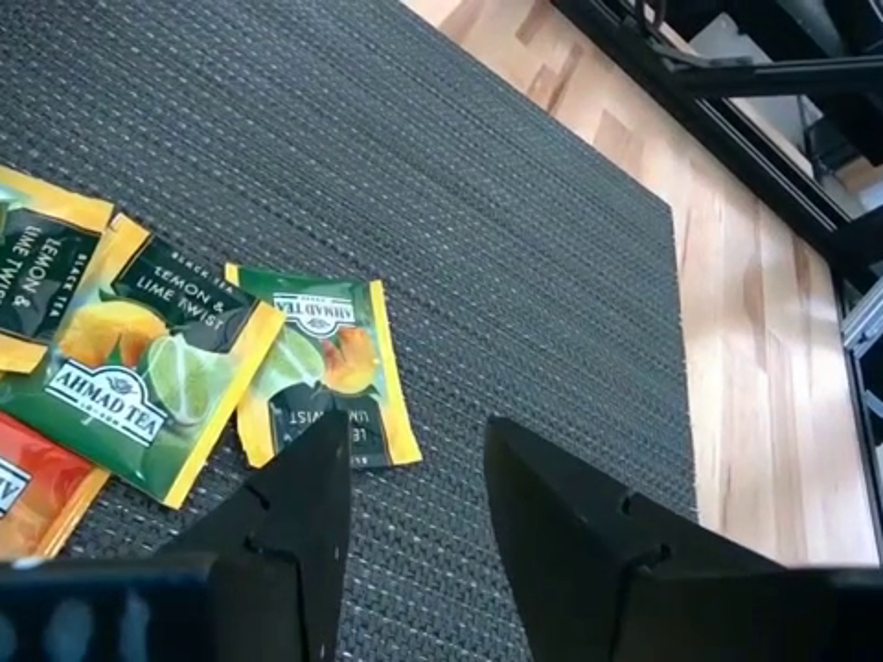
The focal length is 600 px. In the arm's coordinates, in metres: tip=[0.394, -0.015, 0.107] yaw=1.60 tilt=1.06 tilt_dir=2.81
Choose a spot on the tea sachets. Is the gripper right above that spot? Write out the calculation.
Tea sachets: pixel (153, 376)
Where the gripper would land: (241, 554)
Offset right in the image ≈ -0.037 m
Offset up in the image ≈ 0.046 m
Image right, in the arm's axes = (cos(yaw), sin(yaw)) = (cos(1.60), sin(1.60)) = (-0.029, 1.000)
Image up, in the arm's axes = (-sin(yaw), cos(yaw)) = (-1.000, -0.029)
Move = offset right · image right + offset up · image up = -0.037 · (-0.029, 1.000) + 0.046 · (-1.000, -0.029) = (-0.045, -0.038) m
Target = tip + move = (0.394, -0.015) + (-0.045, -0.038) = (0.349, -0.053) m
Length of the move = √((-0.045)² + (-0.038)²) = 0.059 m
Lined up (within 0.02 m)? 0.059 ≥ 0.02, so no
